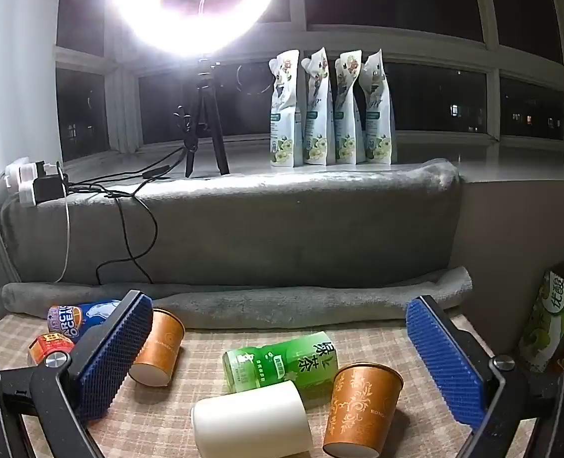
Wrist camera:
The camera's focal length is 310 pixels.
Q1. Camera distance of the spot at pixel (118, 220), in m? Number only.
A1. 0.417

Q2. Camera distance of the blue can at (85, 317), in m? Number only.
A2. 0.351

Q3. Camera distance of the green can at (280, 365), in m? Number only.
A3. 0.291

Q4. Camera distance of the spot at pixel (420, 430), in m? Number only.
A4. 0.241

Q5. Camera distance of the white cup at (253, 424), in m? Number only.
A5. 0.214

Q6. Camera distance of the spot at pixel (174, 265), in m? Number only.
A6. 0.443

